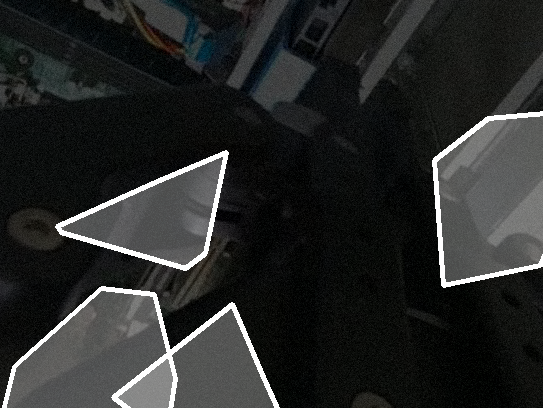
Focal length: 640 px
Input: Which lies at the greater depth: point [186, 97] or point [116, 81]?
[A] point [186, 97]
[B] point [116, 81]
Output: B
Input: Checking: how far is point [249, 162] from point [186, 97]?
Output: 1.5 cm
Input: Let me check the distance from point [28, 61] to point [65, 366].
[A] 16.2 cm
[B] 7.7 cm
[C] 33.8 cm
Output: C
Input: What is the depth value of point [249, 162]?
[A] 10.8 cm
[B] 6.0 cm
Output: A
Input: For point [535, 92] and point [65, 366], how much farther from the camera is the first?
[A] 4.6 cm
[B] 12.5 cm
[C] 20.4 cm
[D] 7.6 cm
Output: B
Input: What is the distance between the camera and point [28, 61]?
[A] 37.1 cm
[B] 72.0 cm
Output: A
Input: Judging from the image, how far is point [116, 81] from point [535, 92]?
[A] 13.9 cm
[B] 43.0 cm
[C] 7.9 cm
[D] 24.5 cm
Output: D
